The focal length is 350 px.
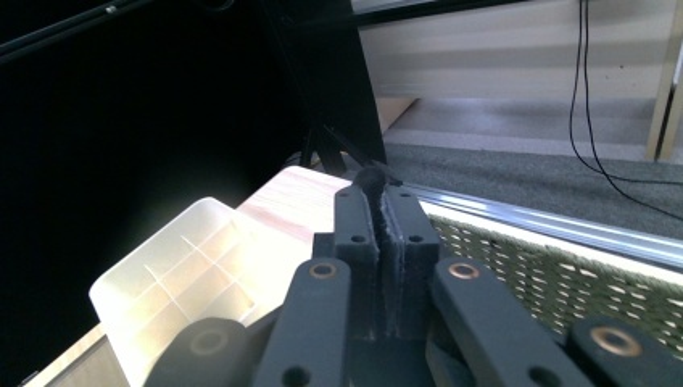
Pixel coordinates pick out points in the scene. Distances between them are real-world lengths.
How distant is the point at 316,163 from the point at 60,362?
1362 millimetres

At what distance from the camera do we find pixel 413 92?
1638 millimetres

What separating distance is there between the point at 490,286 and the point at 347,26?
48.83 inches

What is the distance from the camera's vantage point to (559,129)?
1452 millimetres

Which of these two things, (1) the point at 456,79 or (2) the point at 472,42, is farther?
(1) the point at 456,79

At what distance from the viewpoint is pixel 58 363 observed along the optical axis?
0.478m

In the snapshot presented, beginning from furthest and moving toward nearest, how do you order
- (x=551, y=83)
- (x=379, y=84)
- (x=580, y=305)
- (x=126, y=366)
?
(x=379, y=84), (x=551, y=83), (x=126, y=366), (x=580, y=305)

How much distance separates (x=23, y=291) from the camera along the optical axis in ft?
3.535

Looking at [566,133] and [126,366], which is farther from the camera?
[566,133]

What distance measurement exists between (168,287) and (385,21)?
3.131 feet

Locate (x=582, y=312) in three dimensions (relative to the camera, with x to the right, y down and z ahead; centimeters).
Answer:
(16.5, 8.2, 23.8)

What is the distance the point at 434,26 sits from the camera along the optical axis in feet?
4.496

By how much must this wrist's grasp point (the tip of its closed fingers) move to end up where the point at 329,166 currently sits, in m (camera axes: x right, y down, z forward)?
(-0.065, -0.130, 1.607)

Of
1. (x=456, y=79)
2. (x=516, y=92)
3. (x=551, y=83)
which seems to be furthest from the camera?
(x=456, y=79)

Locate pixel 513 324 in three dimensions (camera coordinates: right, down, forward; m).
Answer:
(0.028, 0.021, 0.056)

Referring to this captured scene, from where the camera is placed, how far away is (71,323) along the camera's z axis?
3.890 feet

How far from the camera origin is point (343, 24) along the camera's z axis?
117.2 centimetres

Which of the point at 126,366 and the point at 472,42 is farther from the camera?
the point at 472,42

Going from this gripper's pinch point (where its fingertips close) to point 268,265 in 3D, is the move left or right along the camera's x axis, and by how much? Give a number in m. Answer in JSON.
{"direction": "left", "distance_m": 0.101}

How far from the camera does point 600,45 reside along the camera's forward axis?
3.547 feet

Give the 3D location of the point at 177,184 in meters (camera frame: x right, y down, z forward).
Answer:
(-0.635, -0.029, 1.360)

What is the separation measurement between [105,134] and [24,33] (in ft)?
1.072

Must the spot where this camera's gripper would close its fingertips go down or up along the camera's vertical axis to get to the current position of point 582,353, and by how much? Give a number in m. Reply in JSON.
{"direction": "down", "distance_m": 0.018}

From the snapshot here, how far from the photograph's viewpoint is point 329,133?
1.602m

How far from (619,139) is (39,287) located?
206.8cm

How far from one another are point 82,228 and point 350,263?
1385mm

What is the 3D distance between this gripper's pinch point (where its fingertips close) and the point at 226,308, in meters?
0.359
